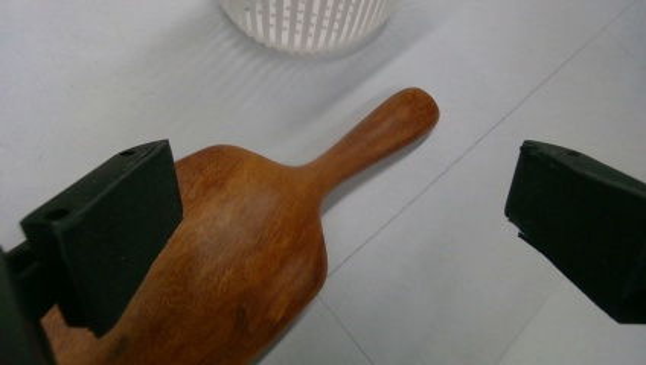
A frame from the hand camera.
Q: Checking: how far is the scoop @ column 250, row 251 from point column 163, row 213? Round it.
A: About 2 inches.
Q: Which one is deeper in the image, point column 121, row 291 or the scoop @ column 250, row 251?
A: The scoop @ column 250, row 251.
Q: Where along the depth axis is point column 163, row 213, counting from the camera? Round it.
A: About 3 inches.
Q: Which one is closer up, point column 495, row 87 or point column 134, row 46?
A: Point column 134, row 46.
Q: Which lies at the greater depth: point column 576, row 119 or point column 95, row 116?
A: Point column 576, row 119.
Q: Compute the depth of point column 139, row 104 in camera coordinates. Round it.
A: About 7 inches.
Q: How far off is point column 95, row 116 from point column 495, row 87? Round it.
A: About 10 inches.
